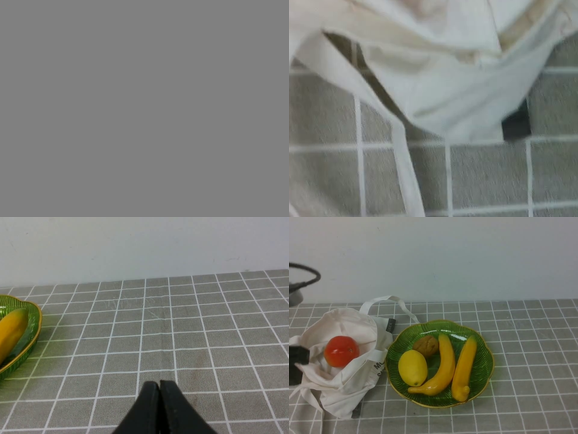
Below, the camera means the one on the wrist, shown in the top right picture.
Q1. How far back is the spot at (373, 108) relative to the bag at (445, 45), as seen by the camera? (in centimeters) Answer in a sentence.
A1. The distance from the camera to the spot at (373, 108) minus the distance to the bag at (445, 45) comes out to 5.1 centimeters.

Q2. I need to know which of the spot at (362, 6) and the spot at (432, 153) is farther from the camera. Use a full sentence.
A2. Of the spot at (362, 6) and the spot at (432, 153), the more remote from the camera is the spot at (432, 153).

Q3. Report the point-to-point distance between the spot at (381, 121) and the bag at (445, 45). (in centimeters) Use a full sentence.
A3. In the real scene, the spot at (381, 121) and the bag at (445, 45) are separated by 7.5 centimeters, point to point.

